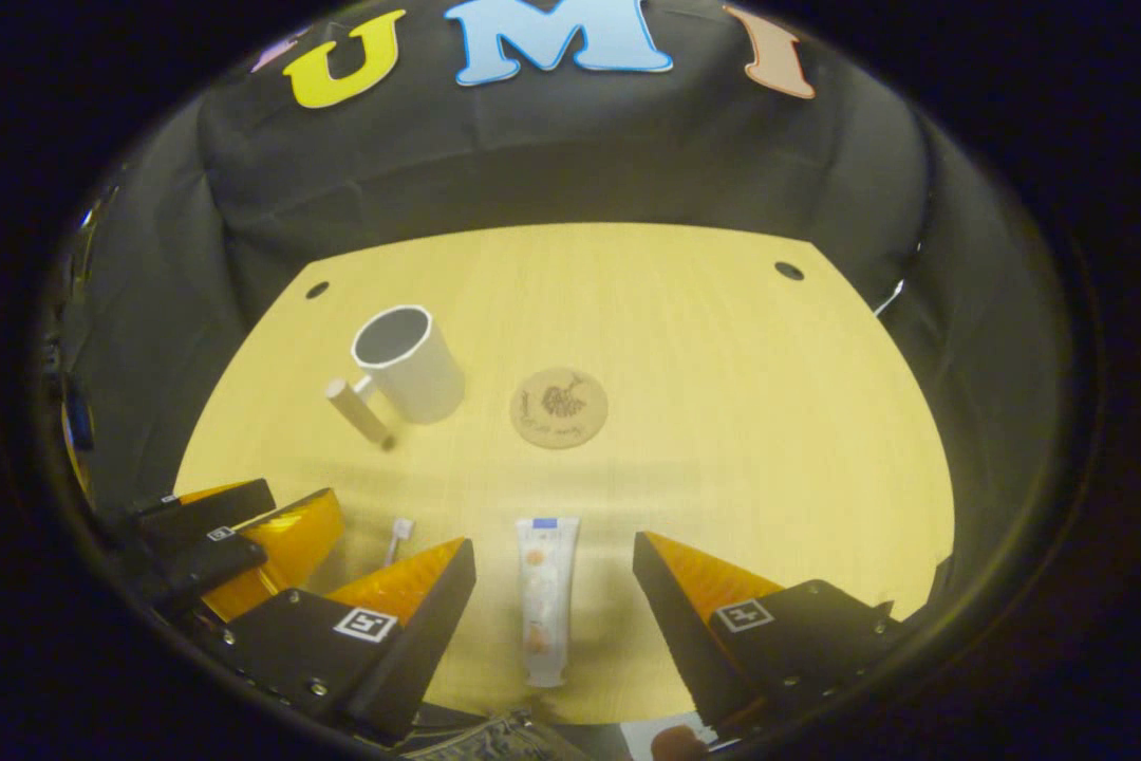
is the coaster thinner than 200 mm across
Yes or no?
yes

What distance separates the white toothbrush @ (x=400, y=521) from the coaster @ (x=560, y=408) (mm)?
Between the white toothbrush @ (x=400, y=521) and the coaster @ (x=560, y=408), the distance is 195 mm.

